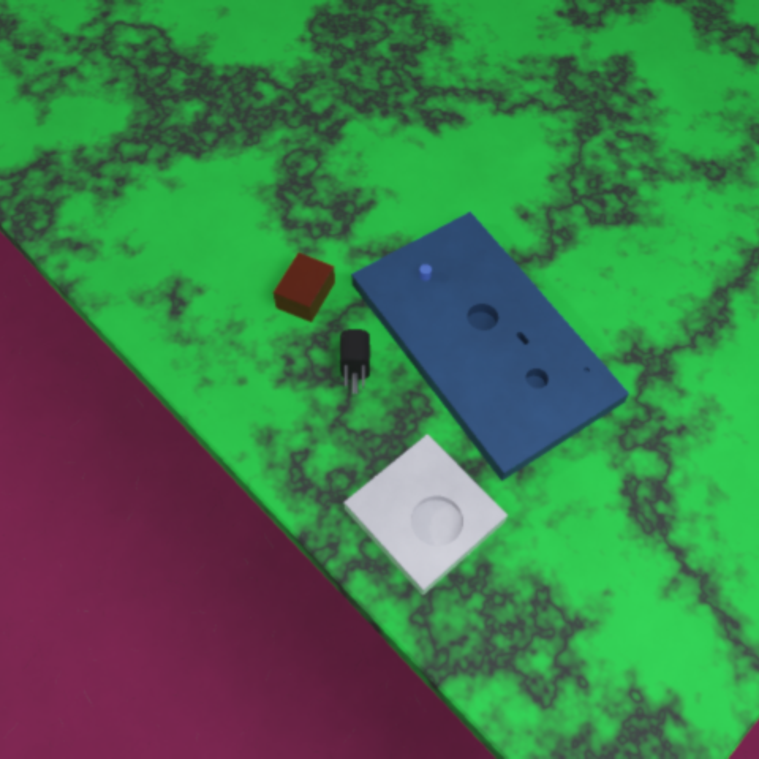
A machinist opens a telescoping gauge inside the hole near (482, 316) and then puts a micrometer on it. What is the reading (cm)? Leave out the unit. 2.4
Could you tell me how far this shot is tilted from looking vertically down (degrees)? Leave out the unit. 28
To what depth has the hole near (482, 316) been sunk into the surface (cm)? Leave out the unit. 1.2
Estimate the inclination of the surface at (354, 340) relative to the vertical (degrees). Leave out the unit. 90
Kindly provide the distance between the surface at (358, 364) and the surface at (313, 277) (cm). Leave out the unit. 8.5
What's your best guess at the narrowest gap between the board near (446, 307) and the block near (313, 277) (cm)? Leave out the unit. 1.3
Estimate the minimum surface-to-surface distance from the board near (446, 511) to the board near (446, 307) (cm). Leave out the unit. 2.0
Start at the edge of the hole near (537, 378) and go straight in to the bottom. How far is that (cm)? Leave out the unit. 1.2
